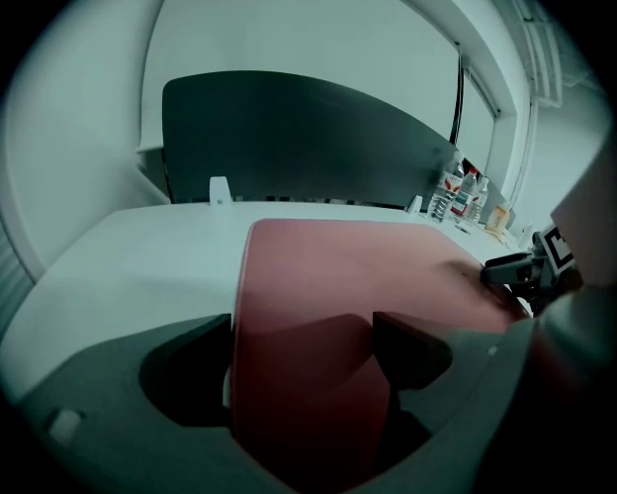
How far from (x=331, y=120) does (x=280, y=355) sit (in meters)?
0.355

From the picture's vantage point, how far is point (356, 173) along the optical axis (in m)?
0.313

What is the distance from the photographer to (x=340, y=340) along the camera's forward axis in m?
0.100

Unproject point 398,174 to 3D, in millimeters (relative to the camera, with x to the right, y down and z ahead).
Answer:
(237, -188, 333)

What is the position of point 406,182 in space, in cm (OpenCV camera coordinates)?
(27.4, -17.8, 35.2)

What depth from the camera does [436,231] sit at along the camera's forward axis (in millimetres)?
320

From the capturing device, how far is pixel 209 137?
20.2 centimetres

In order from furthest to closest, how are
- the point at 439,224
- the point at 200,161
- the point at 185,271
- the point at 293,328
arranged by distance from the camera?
the point at 439,224, the point at 200,161, the point at 185,271, the point at 293,328

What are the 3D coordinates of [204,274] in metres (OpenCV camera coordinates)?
(-0.107, 0.029, 0.135)

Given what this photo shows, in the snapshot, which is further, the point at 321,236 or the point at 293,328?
the point at 321,236

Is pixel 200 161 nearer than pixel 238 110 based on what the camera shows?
No

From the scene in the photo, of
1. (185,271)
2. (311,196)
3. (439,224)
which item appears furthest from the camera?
(439,224)

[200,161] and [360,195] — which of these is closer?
[200,161]

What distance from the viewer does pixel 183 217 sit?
0.732 feet

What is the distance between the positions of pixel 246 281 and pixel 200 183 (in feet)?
0.829

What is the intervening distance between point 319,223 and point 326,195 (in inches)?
4.41

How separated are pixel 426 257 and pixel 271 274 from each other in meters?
0.238

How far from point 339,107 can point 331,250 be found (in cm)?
27.5

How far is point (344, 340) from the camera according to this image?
0.100 metres

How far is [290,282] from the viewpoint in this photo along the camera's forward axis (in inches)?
5.65

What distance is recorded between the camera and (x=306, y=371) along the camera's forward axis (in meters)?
0.080

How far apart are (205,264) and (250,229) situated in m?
0.088

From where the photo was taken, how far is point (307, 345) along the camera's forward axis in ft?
0.309
